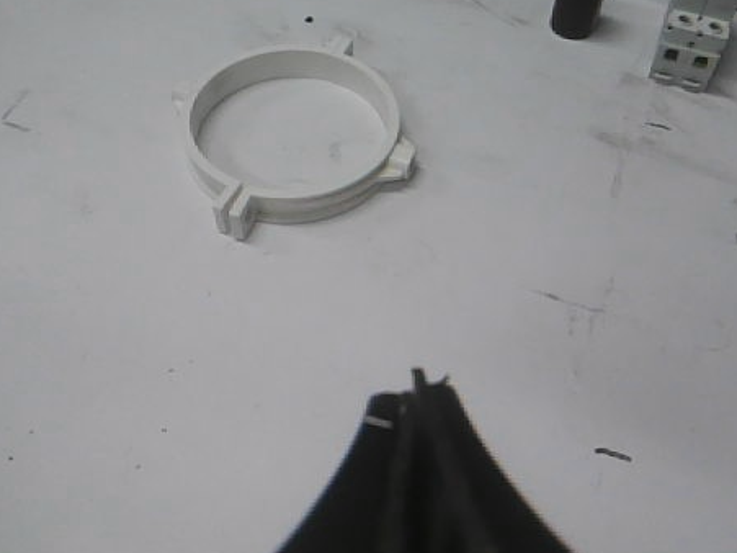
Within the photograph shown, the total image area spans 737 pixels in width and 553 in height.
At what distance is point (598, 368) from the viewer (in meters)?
0.379

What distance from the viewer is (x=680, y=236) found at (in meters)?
0.425

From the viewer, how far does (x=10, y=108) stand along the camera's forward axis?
47.6 centimetres

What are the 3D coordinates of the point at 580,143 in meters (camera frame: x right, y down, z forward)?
(0.125, -0.078, 0.465)

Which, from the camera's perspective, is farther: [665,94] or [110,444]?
[665,94]

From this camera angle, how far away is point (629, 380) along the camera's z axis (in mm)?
376

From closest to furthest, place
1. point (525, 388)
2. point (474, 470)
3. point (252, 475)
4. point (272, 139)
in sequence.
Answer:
1. point (474, 470)
2. point (252, 475)
3. point (525, 388)
4. point (272, 139)

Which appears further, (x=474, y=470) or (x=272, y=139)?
(x=272, y=139)

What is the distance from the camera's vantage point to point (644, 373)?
378 mm

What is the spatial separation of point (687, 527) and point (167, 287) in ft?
0.854

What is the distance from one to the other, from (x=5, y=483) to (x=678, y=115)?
40.5 centimetres

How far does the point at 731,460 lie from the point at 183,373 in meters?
0.247

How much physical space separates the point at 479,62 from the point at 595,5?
8.2 centimetres

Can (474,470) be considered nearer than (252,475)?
Yes

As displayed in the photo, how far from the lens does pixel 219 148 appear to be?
0.459m

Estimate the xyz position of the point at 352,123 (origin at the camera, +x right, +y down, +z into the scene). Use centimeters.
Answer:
(-1.0, -9.1, 47.4)

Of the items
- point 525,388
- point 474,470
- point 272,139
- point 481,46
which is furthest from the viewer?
point 481,46

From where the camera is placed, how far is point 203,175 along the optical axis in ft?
1.414

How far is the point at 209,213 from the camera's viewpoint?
432mm

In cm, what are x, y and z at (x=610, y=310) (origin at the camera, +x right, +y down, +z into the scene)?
(12.1, 1.7, 39.9)

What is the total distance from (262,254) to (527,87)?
20.1cm

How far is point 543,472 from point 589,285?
0.342ft

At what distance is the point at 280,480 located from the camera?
0.348m
